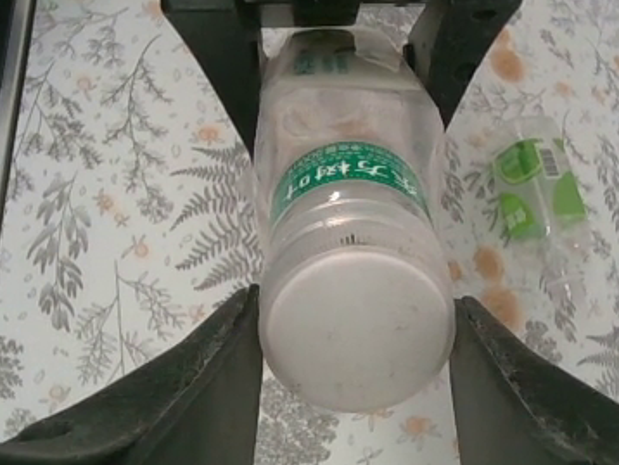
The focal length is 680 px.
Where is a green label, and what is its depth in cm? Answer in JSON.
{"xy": [350, 159], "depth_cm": 16.5}
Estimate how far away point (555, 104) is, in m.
0.694
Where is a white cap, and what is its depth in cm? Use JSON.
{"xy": [357, 306], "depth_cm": 13.1}
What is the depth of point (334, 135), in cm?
18.5
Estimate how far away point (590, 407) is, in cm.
8.6
